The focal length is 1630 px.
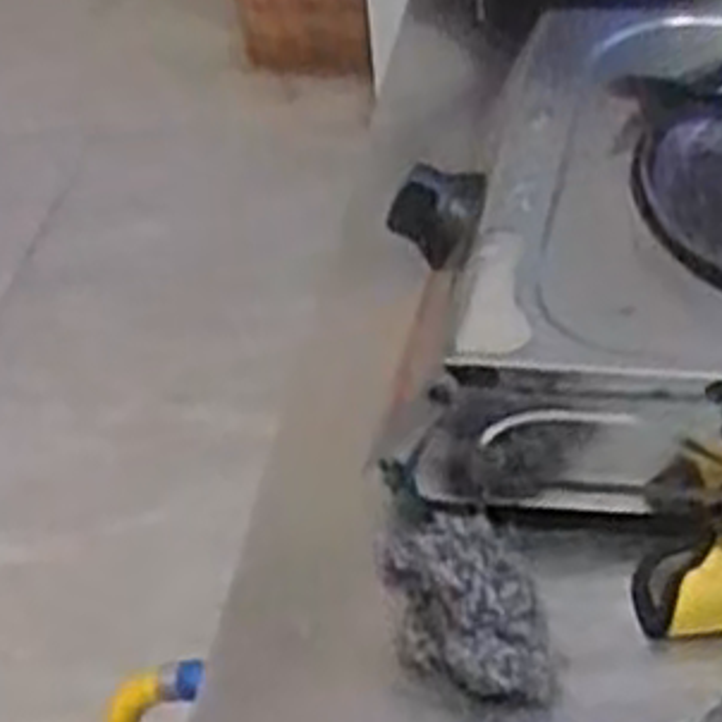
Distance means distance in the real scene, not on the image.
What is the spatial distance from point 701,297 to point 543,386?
0.253 ft

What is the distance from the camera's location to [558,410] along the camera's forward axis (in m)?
0.671

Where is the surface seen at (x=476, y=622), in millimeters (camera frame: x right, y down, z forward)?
(47, 107, 664)

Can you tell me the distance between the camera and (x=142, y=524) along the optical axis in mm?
1862

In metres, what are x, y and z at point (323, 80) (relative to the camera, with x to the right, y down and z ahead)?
(-0.053, -0.411, 2.390)

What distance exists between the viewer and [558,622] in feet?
2.302

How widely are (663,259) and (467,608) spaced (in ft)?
0.559

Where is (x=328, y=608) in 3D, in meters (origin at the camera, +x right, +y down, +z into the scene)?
(-0.013, 0.105, 0.697)

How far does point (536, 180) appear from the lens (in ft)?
2.448

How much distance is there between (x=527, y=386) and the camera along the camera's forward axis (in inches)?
26.17

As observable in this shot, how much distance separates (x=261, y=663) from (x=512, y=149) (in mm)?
267

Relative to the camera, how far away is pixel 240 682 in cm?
68.8

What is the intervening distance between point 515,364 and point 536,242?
0.084 meters

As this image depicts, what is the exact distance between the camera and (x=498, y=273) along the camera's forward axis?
0.698 metres

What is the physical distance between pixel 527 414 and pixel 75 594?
1.221 metres

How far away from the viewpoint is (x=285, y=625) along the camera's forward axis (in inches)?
27.39

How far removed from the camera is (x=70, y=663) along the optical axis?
5.617ft
